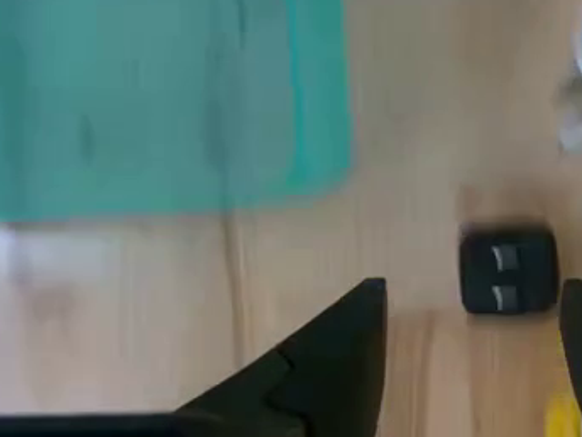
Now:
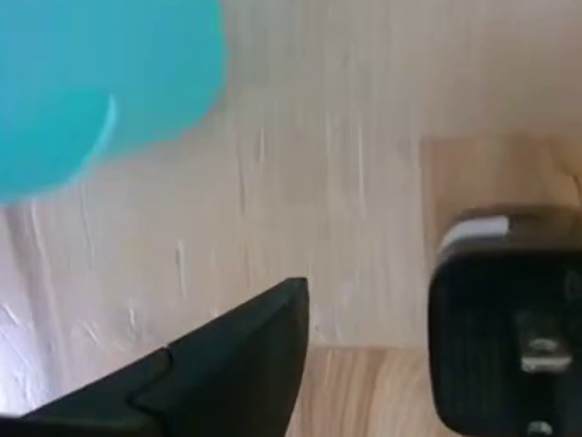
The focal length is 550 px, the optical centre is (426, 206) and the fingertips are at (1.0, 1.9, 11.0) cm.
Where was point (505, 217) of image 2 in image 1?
[501, 222]
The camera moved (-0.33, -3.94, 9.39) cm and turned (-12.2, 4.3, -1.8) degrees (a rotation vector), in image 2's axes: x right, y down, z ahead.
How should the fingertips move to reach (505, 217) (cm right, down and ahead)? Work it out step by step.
Same point in image 1: (501, 222)
Lens distortion: small
With the camera's turn undone = (501, 222) rotated by (12.2, -4.3, 1.8) degrees = (461, 106)
Shift in y = 106 - 217 = -111 px
Pixels from centre = 106 - 206 = -100 px
Depth = (focal length * move down - pixels from centre * move ahead) / shift = (550 * (-3.94) - (-100) * 9.39) / (-111) = (-2167 - (-939)) / (-111) = -1228 / (-111) = 11.1 cm
Right of the camera = (x - centre x) * depth / focal length = (505 - 426) * 11.1 / 550 = 1.6 cm
Down from the camera = (y - centre y) * depth / focal length = (217 - 206) * 11.1 / 550 = 0.2 cm
From the fingertips = (right, down, depth) - fingertips = (1.6, 0.2, 11.1) - (1.0, 1.9, 11.0) = (0.6, -1.7, 0.1) cm
If I closed now, would that point be between the fingertips? maybe
